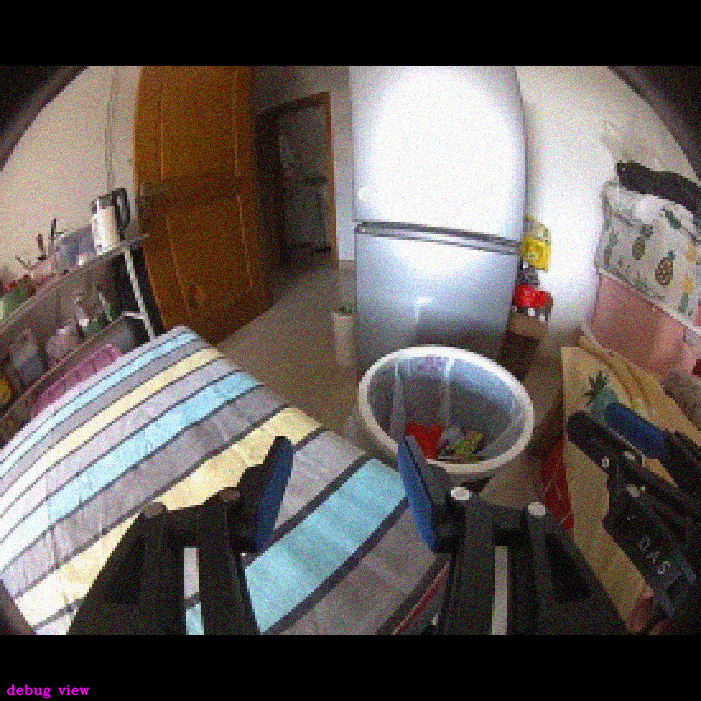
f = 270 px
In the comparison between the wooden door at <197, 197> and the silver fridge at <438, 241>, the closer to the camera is the silver fridge.
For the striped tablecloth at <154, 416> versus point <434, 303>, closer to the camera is the striped tablecloth at <154, 416>.
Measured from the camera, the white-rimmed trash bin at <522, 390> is 13.0 in away.
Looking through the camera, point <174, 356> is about 14.6 in away.
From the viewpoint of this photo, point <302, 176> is 113.6 in away.
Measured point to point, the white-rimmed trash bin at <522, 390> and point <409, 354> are 7.4 in apart.
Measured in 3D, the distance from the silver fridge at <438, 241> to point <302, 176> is 131.0 in.
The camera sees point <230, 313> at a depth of 57.9 in.
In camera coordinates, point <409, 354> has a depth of 16.7 in.
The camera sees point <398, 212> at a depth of 25.0 in.
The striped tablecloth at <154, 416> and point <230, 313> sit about 53.5 in from each other.
